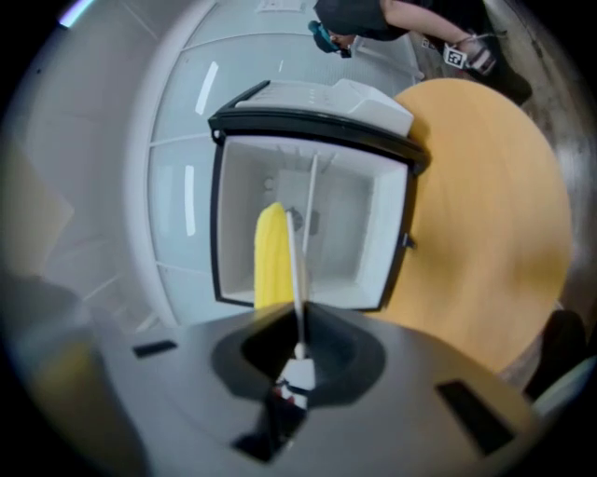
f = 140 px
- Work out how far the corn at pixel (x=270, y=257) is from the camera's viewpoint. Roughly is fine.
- 0.13 meters
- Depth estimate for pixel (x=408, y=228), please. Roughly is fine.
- 0.29 meters
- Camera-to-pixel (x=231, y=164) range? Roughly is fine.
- 0.27 meters
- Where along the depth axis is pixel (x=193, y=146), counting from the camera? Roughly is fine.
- 0.78 meters
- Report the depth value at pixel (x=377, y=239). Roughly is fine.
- 0.36 meters
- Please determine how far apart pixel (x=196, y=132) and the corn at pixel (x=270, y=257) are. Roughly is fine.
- 1.23 meters
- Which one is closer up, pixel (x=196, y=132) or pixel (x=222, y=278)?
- pixel (x=222, y=278)
